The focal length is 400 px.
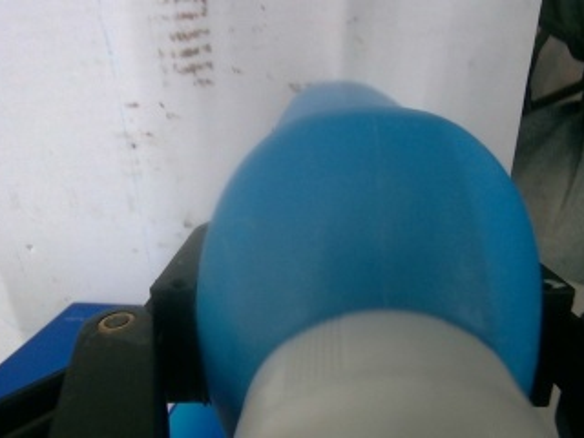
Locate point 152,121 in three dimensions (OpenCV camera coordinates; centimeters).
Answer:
(-10.8, -7.6, 30.9)

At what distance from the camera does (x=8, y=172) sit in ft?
1.12

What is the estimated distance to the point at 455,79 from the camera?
27.5cm

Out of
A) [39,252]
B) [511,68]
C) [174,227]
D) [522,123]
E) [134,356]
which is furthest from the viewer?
[522,123]

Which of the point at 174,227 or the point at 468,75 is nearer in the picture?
the point at 468,75

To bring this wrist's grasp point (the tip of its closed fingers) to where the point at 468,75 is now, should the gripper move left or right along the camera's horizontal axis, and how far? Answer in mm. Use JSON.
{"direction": "right", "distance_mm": 110}

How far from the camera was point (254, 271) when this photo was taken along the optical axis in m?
0.07

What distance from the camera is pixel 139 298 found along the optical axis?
374 millimetres

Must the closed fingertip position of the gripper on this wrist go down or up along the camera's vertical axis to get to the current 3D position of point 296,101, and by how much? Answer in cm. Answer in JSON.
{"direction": "up", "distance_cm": 9.3}

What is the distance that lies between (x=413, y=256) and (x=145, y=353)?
4.7cm

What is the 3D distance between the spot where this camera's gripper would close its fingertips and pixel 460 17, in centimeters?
22.8

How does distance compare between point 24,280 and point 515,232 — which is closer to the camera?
point 515,232

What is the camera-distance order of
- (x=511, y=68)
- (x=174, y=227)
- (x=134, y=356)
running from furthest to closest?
1. (x=174, y=227)
2. (x=511, y=68)
3. (x=134, y=356)

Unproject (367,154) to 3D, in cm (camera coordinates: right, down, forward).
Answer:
(1.4, -1.2, 7.1)

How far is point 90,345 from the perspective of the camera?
6.7cm

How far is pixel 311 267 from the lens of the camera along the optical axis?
0.07m

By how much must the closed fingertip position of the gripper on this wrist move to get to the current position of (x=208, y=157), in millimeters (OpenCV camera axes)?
(-78, -56, 202)

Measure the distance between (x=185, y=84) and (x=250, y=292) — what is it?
0.864 ft

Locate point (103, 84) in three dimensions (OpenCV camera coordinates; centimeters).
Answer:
(-14.3, -10.2, 30.3)

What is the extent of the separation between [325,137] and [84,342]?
55 millimetres

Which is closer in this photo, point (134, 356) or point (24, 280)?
point (134, 356)

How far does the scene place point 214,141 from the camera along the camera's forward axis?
31.0 centimetres

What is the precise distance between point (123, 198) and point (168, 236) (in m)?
0.05

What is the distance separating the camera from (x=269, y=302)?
68 millimetres

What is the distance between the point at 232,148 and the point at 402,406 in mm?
282

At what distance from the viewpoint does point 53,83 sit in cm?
30.7

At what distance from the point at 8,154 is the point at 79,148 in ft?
0.21
